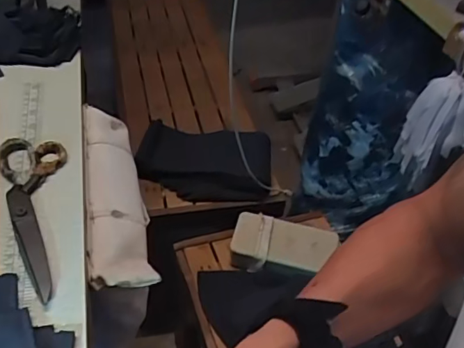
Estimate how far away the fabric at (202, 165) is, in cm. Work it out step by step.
Opposite edges: (134, 156), (271, 172)
Real size ≈ 26.6 cm
Size in the image = √((271 - 134)² + (172 - 156)²) = 138 px
Focal length ≈ 510 px
Depth = focal length × real size / size in the image = 510 × 26.6 / 138 = 98.3 cm
